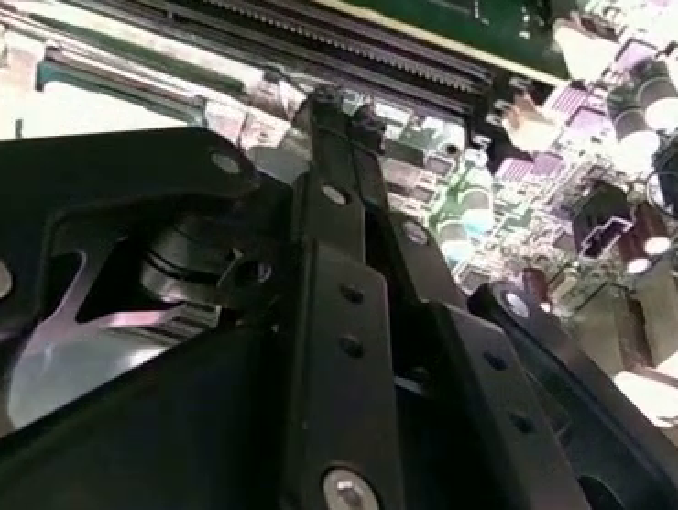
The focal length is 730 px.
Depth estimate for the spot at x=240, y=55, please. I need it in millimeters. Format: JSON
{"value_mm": 163}
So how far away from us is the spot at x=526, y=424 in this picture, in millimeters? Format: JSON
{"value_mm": 87}
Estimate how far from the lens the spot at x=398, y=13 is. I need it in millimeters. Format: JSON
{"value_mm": 120}
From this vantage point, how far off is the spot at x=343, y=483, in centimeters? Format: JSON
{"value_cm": 6.6}
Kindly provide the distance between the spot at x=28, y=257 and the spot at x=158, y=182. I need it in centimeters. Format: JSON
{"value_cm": 2.7}
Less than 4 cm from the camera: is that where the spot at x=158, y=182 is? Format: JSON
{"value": false}
